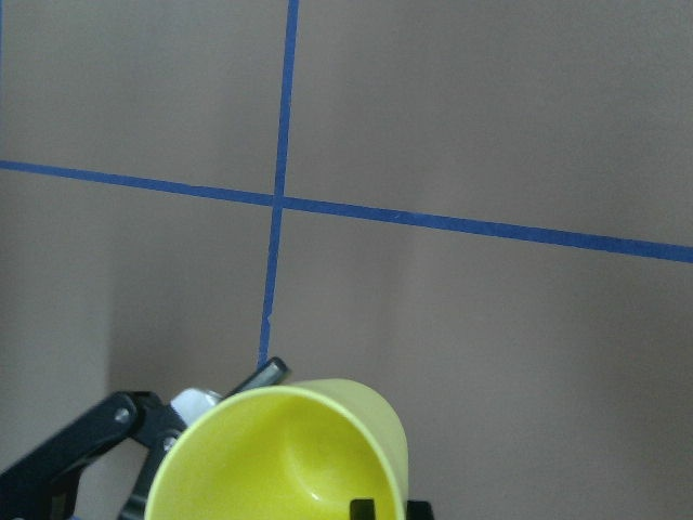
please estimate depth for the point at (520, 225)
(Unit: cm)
34.9
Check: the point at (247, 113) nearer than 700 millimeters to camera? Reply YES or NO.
YES.
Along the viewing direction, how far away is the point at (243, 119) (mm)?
439
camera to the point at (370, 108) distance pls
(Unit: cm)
38.9
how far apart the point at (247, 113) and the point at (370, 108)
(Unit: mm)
117
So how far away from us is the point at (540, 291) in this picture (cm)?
34.7
